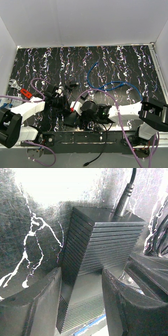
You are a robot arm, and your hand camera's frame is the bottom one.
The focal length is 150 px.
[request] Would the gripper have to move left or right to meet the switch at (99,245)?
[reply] right
